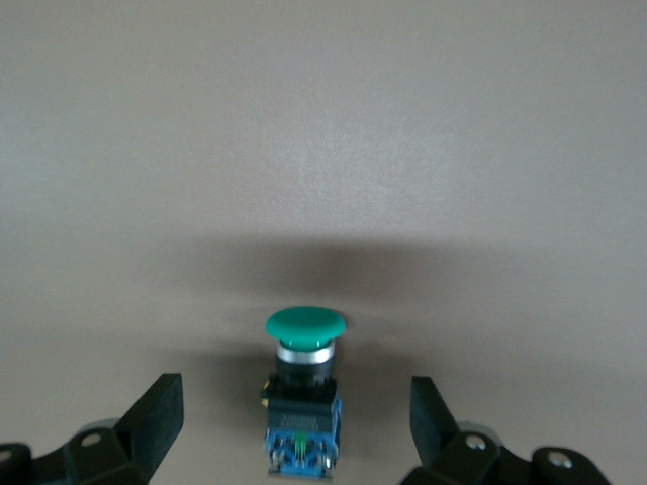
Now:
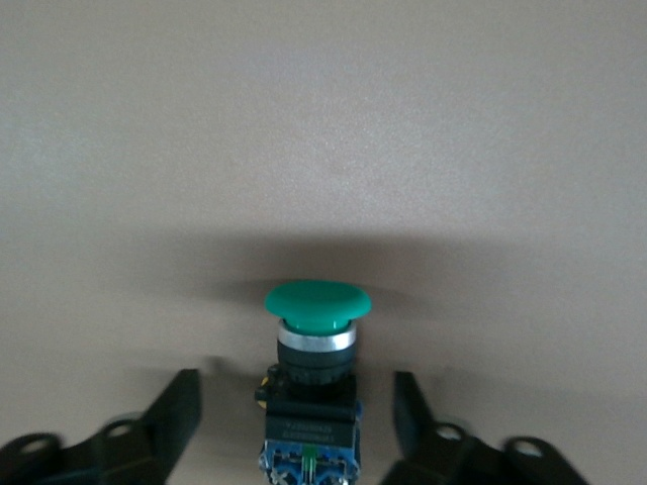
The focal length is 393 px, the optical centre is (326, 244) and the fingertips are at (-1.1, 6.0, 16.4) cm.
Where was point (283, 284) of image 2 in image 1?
[279, 310]
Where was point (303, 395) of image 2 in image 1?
[295, 395]
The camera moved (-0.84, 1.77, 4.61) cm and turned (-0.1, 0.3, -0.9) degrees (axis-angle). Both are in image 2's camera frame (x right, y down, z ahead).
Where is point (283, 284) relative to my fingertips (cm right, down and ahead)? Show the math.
Match in image 1: (279, 310)
Lens distortion: small
Corrected for the turn = (279, 310) rotated by (0.1, -0.3, 0.9) degrees = (276, 309)
Disparity in y = 309 - 284 = 25 px
Pixels from centre = 309 - 244 = 65 px
Depth = (focal length * move down - pixels from centre * move ahead) / disparity = (393 * 1.77 - 65 * 4.61) / 25 = (695.61 - 299.65) / 25 = 395.96 / 25 = 15.8 cm
Right of the camera = (x - centre x) * depth / focal length = (283 - 326) * 15.8 / 393 = -1.7 cm
Down from the camera = (y - centre y) * depth / focal length = (284 - 244) * 15.8 / 393 = 1.6 cm
Offset = (right, down, depth) - fingertips = (-1.7, 1.6, 15.8) - (-1.1, 6.0, 16.4) = (-0.6, -4.4, -0.6) cm
Between the fingers? no
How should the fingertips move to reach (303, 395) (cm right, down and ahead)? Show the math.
Match in image 1: (295, 395)
Lens distortion: small
Corrected for the turn = (295, 395) rotated by (0.1, -0.3, 0.9) degrees = (291, 394)
Disparity in x = 291 - 303 = -12 px
Pixels from centre = 291 - 326 = -35 px
Depth = (focal length * move right - pixels from centre * move ahead) / disparity = (393 * (-0.84) - (-35) * 4.61) / (-12) = (-330.12 - (-161.35)) / (-12) = -168.77 / (-12) = 14.1 cm
Right of the camera = (x - centre x) * depth / focal length = (303 - 326) * 14.1 / 393 = -0.8 cm
Down from the camera = (y - centre y) * depth / focal length = (395 - 244) * 14.1 / 393 = 5.4 cm
Offset = (right, down, depth) - fingertips = (-0.8, 5.4, 14.1) - (-1.1, 6.0, 16.4) = (0.3, -0.6, -2.3) cm
Between the fingers? yes
